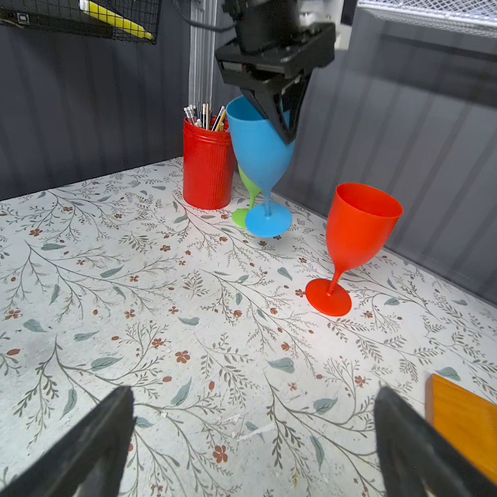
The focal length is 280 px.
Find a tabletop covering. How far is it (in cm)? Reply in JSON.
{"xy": [46, 297], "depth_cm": 36.4}
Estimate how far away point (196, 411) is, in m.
0.29
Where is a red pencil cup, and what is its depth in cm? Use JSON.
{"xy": [209, 158], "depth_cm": 52.8}
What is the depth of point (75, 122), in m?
0.58
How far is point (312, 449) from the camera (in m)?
0.28
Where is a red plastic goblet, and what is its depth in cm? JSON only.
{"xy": [369, 226], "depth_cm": 32.5}
